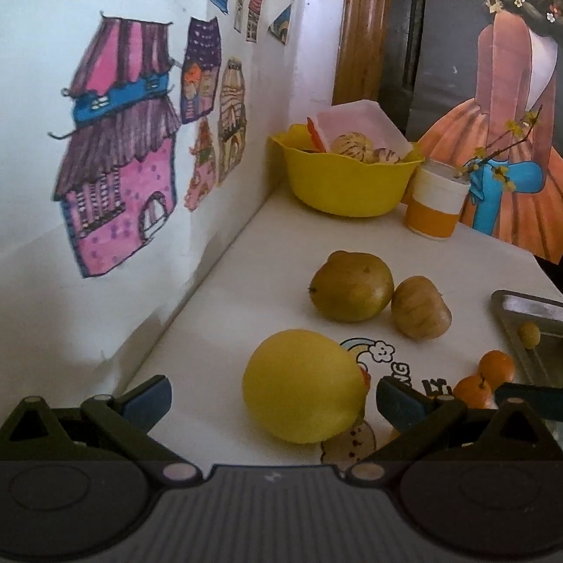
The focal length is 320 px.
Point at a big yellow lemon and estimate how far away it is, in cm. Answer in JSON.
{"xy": [303, 388], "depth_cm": 13.8}
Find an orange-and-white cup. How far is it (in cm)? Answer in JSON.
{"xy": [438, 194], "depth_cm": 37.9}
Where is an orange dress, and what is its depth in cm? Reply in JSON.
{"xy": [539, 221], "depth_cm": 64.9}
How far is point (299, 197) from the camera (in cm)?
43.0
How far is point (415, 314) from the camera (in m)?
0.221
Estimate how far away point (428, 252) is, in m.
0.380
